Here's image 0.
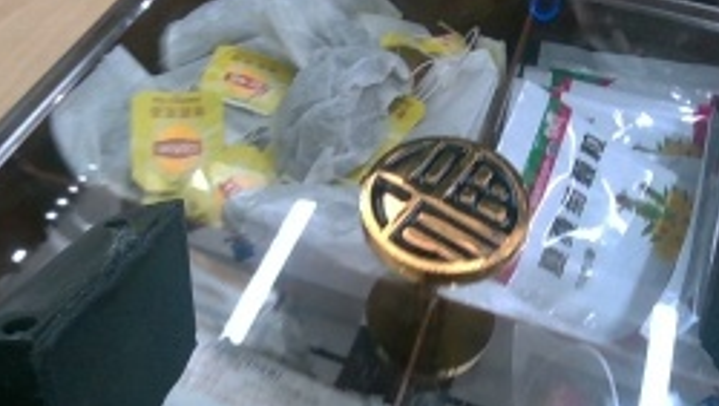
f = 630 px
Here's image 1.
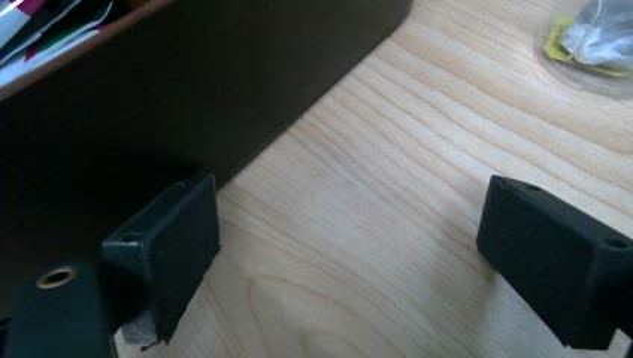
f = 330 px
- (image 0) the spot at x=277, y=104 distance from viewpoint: 19.6 cm.
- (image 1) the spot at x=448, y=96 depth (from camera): 12.8 cm.
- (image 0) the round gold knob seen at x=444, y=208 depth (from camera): 11.9 cm.
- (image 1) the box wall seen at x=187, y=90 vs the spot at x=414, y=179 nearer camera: The box wall seen at x=187, y=90.
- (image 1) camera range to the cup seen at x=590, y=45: 12.4 cm.
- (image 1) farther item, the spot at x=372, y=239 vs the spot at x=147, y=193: The spot at x=372, y=239.
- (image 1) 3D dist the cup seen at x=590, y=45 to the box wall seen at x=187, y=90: 14.7 cm.
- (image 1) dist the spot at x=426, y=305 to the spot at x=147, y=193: 8.0 cm.
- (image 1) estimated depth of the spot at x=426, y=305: 9.3 cm.
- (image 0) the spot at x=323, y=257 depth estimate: 15.8 cm.
